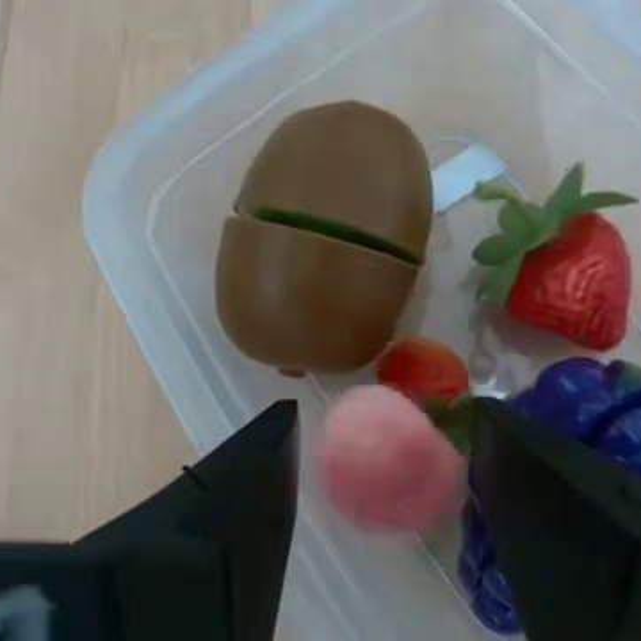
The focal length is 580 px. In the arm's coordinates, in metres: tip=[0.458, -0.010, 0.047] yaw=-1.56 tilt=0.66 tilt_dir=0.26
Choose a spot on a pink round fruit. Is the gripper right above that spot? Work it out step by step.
Pink round fruit: at (390, 458)
Where the gripper would land: (385, 424)
Gap right in the image ≈ 0.001 m
Gap up in the image ≈ -0.006 m
Image right, in the arm's axes = (cos(yaw), sin(yaw)) = (cos(-1.56), sin(-1.56)) = (0.011, -1.000)
Image up, in the arm's axes = (-sin(yaw), cos(yaw)) = (1.000, 0.011)
Move = gap right × image right + gap up × image up = 0.001 × (0.011, -1.000) + (-0.006) × (1.000, 0.011) = (-0.006, -0.001) m
Goal = tip + move = (0.458, -0.010) + (-0.006, -0.001) = (0.452, -0.011) m
Distance to move = √((-0.006)² + (-0.001)²) = 0.006 m
Lined up (within 0.02 m)? 0.006 < 0.02, so yes
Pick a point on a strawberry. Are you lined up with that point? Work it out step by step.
Strawberry: at (567, 276)
Where the gripper would land: (385, 424)
Gap right in the image ≈ 0.040 m
Gap up in the image ≈ 0.035 m
Image right, in the arm's axes = (cos(yaw), sin(yaw)) = (cos(-1.56), sin(-1.56)) = (0.011, -1.000)
Image up, in the arm's axes = (-sin(yaw), cos(yaw)) = (1.000, 0.011)
Move = gap right × image right + gap up × image up = 0.040 × (0.011, -1.000) + 0.035 × (1.000, 0.011) = (0.035, -0.040) m
Goal = tip + move = (0.458, -0.010) + (0.035, -0.040) = (0.493, -0.050) m
Distance to move = √(0.035² + (-0.040)²) = 0.053 m
Lined up (within 0.02 m)? 0.053 ≥ 0.02, so no
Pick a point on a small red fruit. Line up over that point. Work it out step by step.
Small red fruit: at (424, 371)
Where the gripper would land: (385, 424)
Gap right in the image ≈ 0.007 m
Gap up in the image ≈ 0.015 m
Image right, in the arm's axes = (cos(yaw), sin(yaw)) = (cos(-1.56), sin(-1.56)) = (0.011, -1.000)
Image up, in the arm's axes = (-sin(yaw), cos(yaw)) = (1.000, 0.011)
Move = gap right × image right + gap up × image up = 0.007 × (0.011, -1.000) + 0.015 × (1.000, 0.011) = (0.015, -0.007) m
Goal = tip + move = (0.458, -0.010) + (0.015, -0.007) = (0.473, -0.017) m
Distance to move = √(0.015² + (-0.007)²) = 0.017 m
Already lined up (within 0.02 m)? 0.017 < 0.02, so yes
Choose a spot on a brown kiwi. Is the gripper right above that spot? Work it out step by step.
Brown kiwi: at (324, 232)
Where the gripper would land: (385, 424)
Gap right in the image ≈ -0.013 m
Gap up in the image ≈ 0.041 m
Image right, in the arm's axes = (cos(yaw), sin(yaw)) = (cos(-1.56), sin(-1.56)) = (0.011, -1.000)
Image up, in the arm's axes = (-sin(yaw), cos(yaw)) = (1.000, 0.011)
Move = gap right × image right + gap up × image up = -0.013 × (0.011, -1.000) + 0.041 × (1.000, 0.011) = (0.041, 0.013) m
Goal = tip + move = (0.458, -0.010) + (0.041, 0.013) = (0.499, 0.003) m
Distance to move = √(0.041² + 0.013²) = 0.043 m
Lined up (within 0.02 m)? 0.043 ≥ 0.02, so no
